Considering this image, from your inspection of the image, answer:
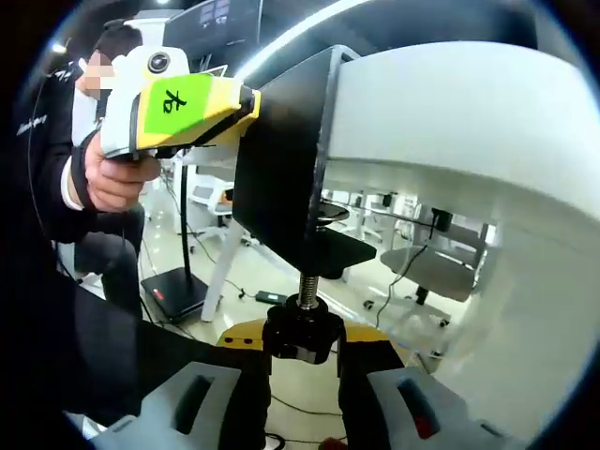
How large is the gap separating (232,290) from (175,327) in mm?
466

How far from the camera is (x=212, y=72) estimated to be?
581 millimetres

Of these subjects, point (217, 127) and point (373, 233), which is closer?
point (217, 127)

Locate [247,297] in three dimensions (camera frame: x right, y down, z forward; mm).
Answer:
(-362, 425, 1078)

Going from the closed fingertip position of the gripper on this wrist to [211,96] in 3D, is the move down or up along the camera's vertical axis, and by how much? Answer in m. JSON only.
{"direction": "up", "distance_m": 0.093}

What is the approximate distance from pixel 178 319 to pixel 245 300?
1.394 ft

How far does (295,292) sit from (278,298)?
17.3cm

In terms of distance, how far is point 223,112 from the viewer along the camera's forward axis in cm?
4.6

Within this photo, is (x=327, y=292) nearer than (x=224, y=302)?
No

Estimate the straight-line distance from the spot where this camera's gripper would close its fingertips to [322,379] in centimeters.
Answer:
73.4

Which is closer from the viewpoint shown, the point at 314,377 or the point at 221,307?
the point at 314,377

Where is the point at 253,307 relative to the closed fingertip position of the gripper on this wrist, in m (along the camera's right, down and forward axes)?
(-0.315, 0.396, 0.878)

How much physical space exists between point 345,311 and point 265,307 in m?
0.466

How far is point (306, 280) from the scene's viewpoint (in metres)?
0.086

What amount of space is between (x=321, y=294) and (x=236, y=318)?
0.570m

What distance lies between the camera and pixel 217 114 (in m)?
0.046

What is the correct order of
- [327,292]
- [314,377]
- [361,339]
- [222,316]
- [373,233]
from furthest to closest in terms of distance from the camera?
[373,233]
[327,292]
[222,316]
[314,377]
[361,339]

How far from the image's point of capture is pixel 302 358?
0.083 meters

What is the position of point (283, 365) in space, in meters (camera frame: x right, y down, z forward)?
(-0.101, 0.570, 0.660)

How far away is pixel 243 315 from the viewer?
92.0 centimetres

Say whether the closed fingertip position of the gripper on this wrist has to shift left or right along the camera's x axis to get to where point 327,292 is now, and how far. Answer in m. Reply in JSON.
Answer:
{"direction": "right", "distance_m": 0.117}

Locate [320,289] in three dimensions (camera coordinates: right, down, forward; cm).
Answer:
(8.0, 43.2, 130.0)

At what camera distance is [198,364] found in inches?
2.09

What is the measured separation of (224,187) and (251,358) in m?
1.464

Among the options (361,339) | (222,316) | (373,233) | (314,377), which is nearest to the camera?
(361,339)

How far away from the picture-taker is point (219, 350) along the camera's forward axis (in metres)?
0.068

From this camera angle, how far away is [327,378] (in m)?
0.615
